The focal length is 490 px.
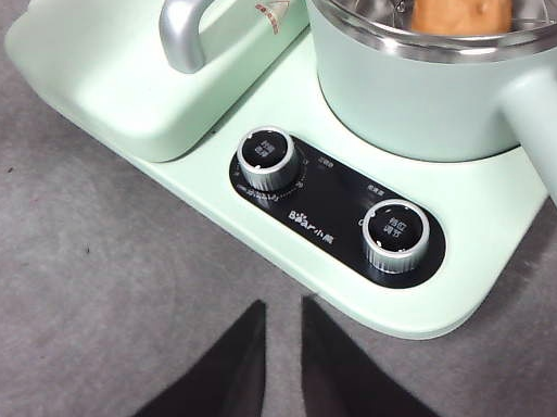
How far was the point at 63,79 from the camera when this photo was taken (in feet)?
1.03

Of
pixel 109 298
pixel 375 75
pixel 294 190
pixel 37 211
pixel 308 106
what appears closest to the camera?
pixel 375 75

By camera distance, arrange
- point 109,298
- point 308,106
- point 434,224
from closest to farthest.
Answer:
point 434,224 → point 308,106 → point 109,298

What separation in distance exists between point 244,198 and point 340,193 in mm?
56

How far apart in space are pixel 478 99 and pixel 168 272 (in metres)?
0.22

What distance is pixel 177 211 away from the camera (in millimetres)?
361

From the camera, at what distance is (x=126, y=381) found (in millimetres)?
308

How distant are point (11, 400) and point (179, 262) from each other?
133 millimetres

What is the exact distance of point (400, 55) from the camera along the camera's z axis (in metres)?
0.22

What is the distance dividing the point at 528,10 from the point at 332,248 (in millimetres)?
177

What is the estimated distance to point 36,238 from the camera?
1.213ft

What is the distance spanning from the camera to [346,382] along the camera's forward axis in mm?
82

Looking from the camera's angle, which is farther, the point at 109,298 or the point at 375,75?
the point at 109,298

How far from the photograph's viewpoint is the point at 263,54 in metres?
0.32

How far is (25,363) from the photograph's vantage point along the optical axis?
324 millimetres

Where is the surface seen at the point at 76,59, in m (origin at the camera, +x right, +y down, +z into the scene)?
(-0.131, -0.097, 0.318)

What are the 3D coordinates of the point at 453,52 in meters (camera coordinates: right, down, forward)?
(0.074, -0.066, 0.208)

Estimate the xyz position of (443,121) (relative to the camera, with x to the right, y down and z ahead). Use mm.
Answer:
(83, -44, 246)

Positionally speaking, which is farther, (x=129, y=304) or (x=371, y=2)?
(x=129, y=304)

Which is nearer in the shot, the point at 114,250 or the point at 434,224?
the point at 434,224

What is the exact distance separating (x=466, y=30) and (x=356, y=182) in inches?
3.80

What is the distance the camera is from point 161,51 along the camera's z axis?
0.31 metres

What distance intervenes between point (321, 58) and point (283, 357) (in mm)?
179
